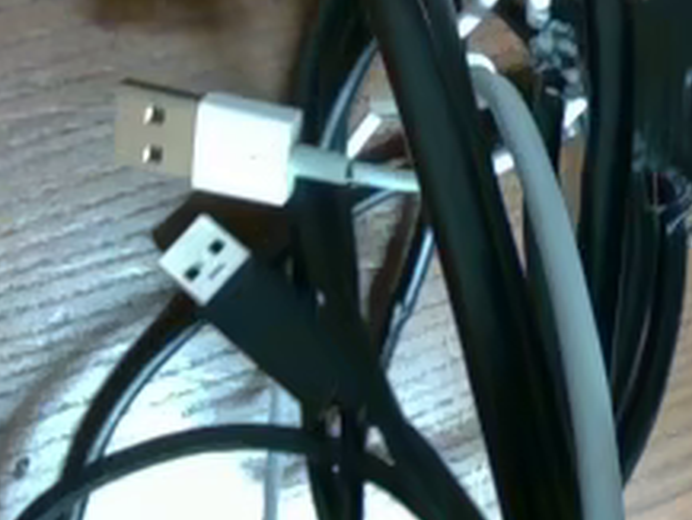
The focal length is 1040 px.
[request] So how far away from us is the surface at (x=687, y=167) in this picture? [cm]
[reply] 13.0 cm
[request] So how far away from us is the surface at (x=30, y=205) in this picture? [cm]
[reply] 18.7 cm
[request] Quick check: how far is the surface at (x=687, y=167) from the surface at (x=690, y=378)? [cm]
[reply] 11.8 cm
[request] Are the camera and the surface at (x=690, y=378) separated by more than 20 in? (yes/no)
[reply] no
